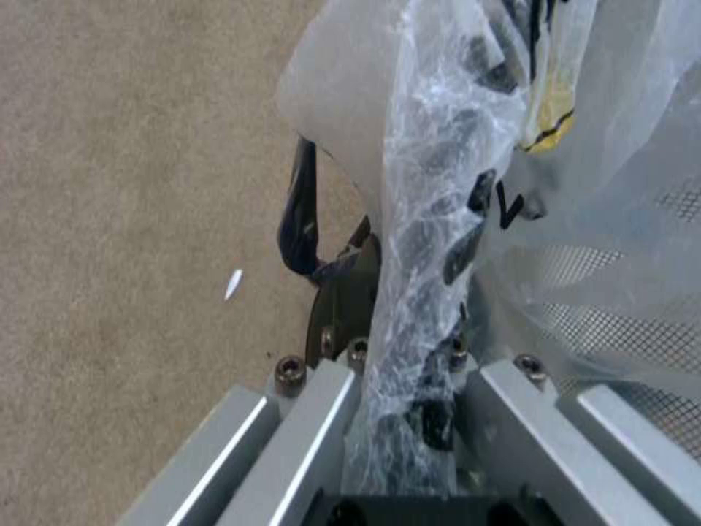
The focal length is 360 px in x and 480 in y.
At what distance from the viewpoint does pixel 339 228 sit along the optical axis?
423 mm

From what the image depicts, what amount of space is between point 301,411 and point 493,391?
46 millimetres

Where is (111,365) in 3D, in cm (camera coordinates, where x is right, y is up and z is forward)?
(-23.6, -7.4, 34.6)

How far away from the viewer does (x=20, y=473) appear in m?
0.314

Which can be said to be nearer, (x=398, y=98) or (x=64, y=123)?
(x=398, y=98)

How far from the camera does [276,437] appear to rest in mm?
75

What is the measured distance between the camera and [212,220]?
1.295 ft

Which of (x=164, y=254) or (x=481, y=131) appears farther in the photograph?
(x=164, y=254)

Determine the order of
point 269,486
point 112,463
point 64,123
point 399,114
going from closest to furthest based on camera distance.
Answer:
1. point 269,486
2. point 399,114
3. point 112,463
4. point 64,123

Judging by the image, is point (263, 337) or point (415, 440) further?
point (263, 337)

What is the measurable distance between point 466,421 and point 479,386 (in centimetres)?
1.1

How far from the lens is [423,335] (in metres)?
0.091

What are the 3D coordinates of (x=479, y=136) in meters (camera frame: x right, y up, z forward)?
(0.030, 0.022, 0.082)

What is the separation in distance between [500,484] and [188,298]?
0.354 m

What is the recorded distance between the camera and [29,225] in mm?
361

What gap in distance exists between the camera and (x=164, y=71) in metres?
0.421

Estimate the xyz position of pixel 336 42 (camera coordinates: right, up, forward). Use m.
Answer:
(-0.004, 0.053, 0.112)

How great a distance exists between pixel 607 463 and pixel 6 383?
0.456m

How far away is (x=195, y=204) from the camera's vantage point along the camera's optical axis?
395 mm

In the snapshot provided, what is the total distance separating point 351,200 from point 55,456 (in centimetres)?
35.2

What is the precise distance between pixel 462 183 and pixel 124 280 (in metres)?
0.384

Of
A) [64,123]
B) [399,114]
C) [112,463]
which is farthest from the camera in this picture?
[64,123]

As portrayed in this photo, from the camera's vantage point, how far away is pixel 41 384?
333 millimetres
